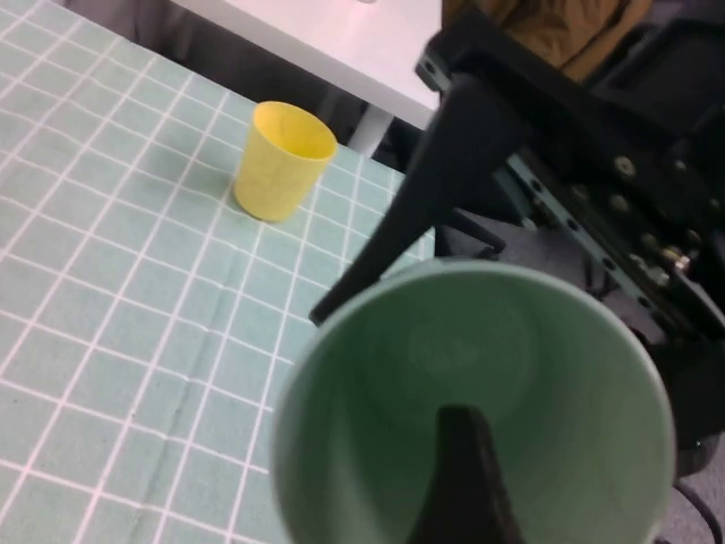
Q: Estimate the distance from the camera to point (252, 83). No need to be exact.
A: Around 212 centimeters
Q: Can you tell me whether point (101, 195) or point (60, 459) is closer to the camera?
A: Point (60, 459)
Q: Straight-line distance, point (186, 353) to point (24, 180)? No need to be exact.
A: Around 18 centimeters
Q: From the camera, how far is point (103, 116)? No need to be exact.
A: Around 61 centimeters
Q: Is point (186, 353) out past 66 centimeters from the camera?
A: No
Q: In this picture, how far from the camera is point (24, 180)? No need to be exact.
A: Around 52 centimeters
Q: Distance of point (223, 176) from the lens? No need to be exact.
A: Around 63 centimeters
